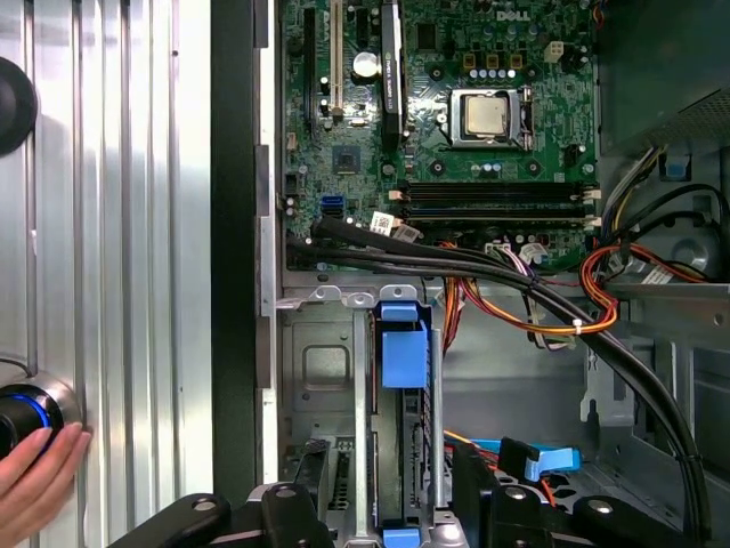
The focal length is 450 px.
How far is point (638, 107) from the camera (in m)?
0.312
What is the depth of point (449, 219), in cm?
32.4
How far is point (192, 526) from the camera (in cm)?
9.2
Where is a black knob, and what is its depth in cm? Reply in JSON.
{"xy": [21, 413], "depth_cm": 33.4}
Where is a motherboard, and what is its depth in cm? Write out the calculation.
Pixel: (439, 125)
Endpoints: (284, 134), (593, 134)
Span in the image = 593 - 284 = 309 px
Physical span ≈ 24.4 cm
Distance = focal length * physical span / span in the image = 450 * 24.4 / 309 = 35.5 cm
